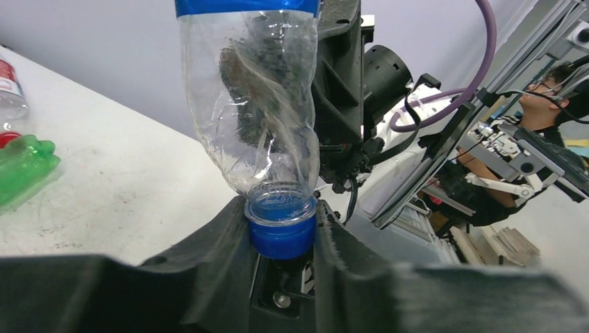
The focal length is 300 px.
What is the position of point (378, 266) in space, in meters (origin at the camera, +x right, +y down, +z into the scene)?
(0.020, 0.023, 0.071)

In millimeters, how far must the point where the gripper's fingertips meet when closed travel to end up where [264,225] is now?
33

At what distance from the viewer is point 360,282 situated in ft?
0.180

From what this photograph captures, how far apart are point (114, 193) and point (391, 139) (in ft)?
1.432

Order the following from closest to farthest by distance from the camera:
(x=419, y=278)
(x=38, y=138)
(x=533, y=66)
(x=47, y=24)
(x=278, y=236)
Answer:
(x=419, y=278) → (x=278, y=236) → (x=38, y=138) → (x=47, y=24) → (x=533, y=66)

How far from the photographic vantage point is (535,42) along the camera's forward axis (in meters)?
0.568

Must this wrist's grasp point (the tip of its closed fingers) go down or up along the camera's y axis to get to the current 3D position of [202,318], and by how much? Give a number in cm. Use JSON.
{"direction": "down", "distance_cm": 2.1}

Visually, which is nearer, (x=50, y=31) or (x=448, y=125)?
(x=448, y=125)

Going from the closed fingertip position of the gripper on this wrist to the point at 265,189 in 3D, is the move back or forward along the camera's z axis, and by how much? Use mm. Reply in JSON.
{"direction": "back", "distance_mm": 36}

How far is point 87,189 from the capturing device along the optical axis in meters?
0.469

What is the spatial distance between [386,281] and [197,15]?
0.086m

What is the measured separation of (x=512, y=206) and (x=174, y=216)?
1406mm

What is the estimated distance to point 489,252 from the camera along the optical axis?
2.279 metres

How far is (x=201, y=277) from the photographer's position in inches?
2.93

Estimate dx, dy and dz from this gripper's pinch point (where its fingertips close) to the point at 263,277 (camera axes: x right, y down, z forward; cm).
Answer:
(-4.3, 16.0, 34.3)

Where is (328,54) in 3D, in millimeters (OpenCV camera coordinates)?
(19, -64, 165)

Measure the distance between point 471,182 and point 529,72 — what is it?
539 millimetres

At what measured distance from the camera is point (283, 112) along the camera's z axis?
0.338 feet

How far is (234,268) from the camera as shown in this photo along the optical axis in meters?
0.111

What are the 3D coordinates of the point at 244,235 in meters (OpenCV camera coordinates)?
(-0.019, 0.025, 0.117)

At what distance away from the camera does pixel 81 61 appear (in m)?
0.687

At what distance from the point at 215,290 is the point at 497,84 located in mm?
722

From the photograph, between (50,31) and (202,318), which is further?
(50,31)

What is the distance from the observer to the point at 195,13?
86mm

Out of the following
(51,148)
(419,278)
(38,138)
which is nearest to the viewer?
(419,278)

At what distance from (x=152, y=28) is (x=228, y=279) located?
69.6 cm
